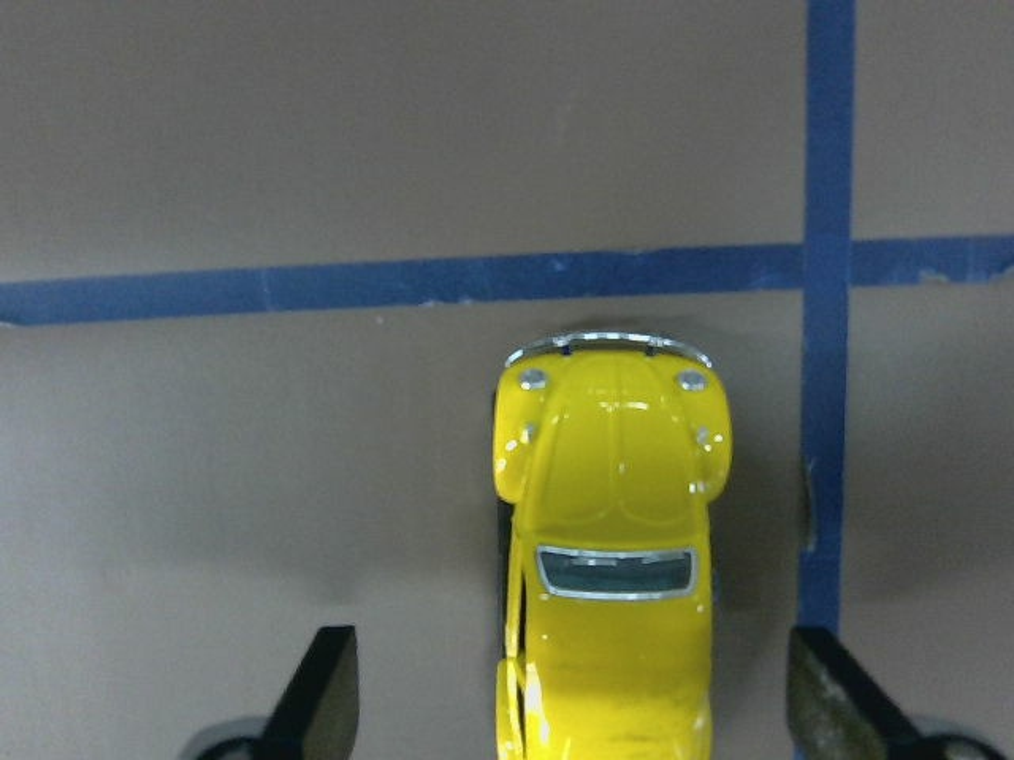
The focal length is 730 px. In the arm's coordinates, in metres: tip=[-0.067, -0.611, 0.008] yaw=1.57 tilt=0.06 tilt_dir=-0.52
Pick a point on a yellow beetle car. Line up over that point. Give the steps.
Yellow beetle car: at (612, 524)
Going straight down, the gripper lands at: (568, 645)
Error right in the image ~ 0.008 m
Error up in the image ~ 0.033 m
Image right, in the arm's axes = (cos(yaw), sin(yaw)) = (cos(1.57), sin(1.57)) = (0.001, 1.000)
Image up, in the arm's axes = (-sin(yaw), cos(yaw)) = (-1.000, 0.001)
Move = error right * image right + error up * image up = 0.008 * (0.001, 1.000) + 0.033 * (-1.000, 0.001) = (-0.033, 0.008) m
Target = tip + move = (-0.067, -0.611) + (-0.033, 0.008) = (-0.100, -0.603) m
Distance to move = sqrt((-0.033)**2 + 0.008**2) = 0.034 m
Lined up before moving (within 0.02 m)? 0.034 >= 0.02, so no
